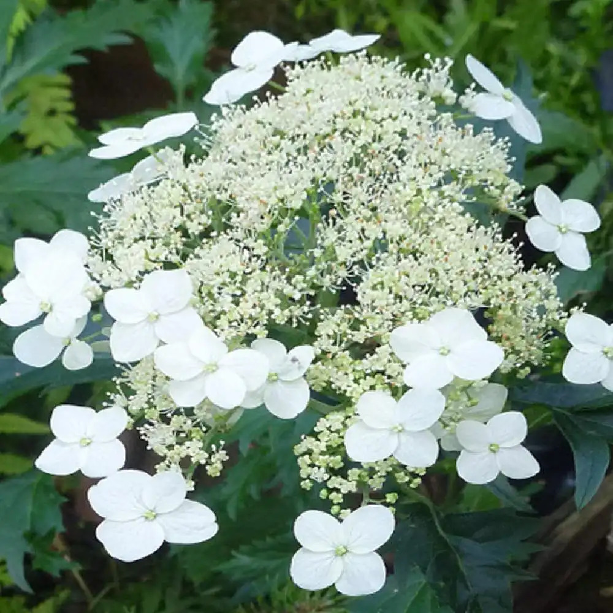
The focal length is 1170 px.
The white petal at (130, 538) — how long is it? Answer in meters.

approximately 0.021 meters

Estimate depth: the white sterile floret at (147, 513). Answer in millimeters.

approximately 366 millimeters

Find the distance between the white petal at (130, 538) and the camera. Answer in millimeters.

approximately 364 millimeters

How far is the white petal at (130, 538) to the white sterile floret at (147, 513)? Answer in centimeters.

approximately 0.9 centimeters

